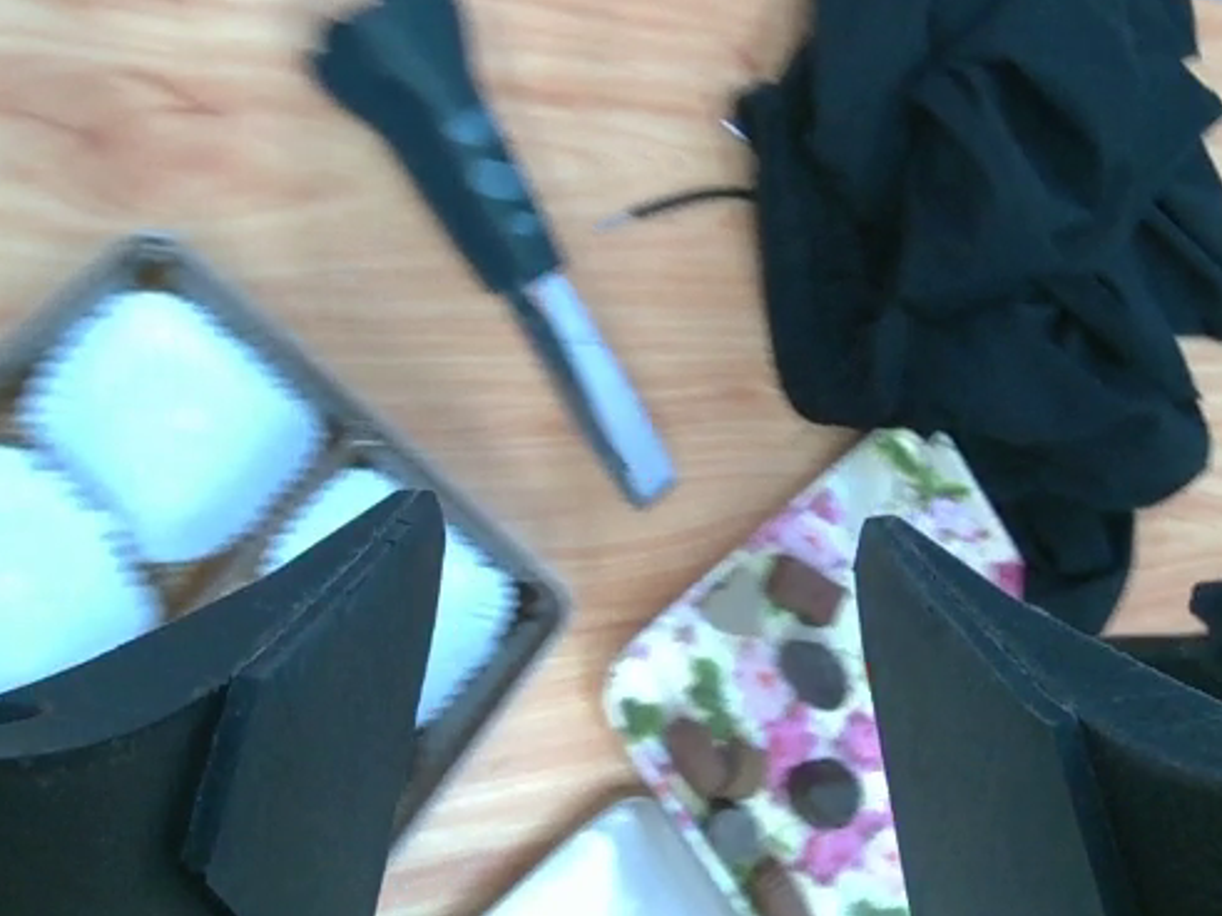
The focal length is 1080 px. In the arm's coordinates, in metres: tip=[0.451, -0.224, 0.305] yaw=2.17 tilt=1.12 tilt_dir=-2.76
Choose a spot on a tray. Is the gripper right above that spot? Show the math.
Tray: at (700, 675)
Spot straight below the gripper: (338, 577)
Gap right in the picture ≈ 0.155 m
Gap up in the picture ≈ -0.038 m
Picture right, in the arm's axes = (cos(yaw), sin(yaw)) = (cos(2.17), sin(2.17)) = (-0.564, 0.826)
Picture up, in the arm's axes = (-sin(yaw), cos(yaw)) = (-0.826, -0.564)
Move = gap right · picture right + gap up · picture up = 0.155 · (-0.564, 0.826) + (-0.038) · (-0.826, -0.564) = (-0.056, 0.149) m
New position = tip + move = (0.451, -0.224) + (-0.056, 0.149) = (0.395, -0.075) m
Distance to move = √((-0.056)² + 0.149²) = 0.159 m
Lined up (within 0.02 m)? 0.159 ≥ 0.02, so no
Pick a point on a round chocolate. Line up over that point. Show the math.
Round chocolate: at (812, 668)
Spot straight below the gripper: (338, 577)
Gap right in the picture ≈ 0.208 m
Gap up in the picture ≈ -0.034 m
Picture right, in the arm's axes = (cos(yaw), sin(yaw)) = (cos(2.17), sin(2.17)) = (-0.564, 0.826)
Picture up, in the arm's axes = (-sin(yaw), cos(yaw)) = (-0.826, -0.564)
Move = gap right · picture right + gap up · picture up = 0.208 · (-0.564, 0.826) + (-0.034) · (-0.826, -0.564) = (-0.089, 0.191) m
New position = tip + move = (0.451, -0.224) + (-0.089, 0.191) = (0.362, -0.033) m
Distance to move = √((-0.089)² + 0.191²) = 0.211 m
Already lined up (within 0.02 m)? 0.211 ≥ 0.02, so no
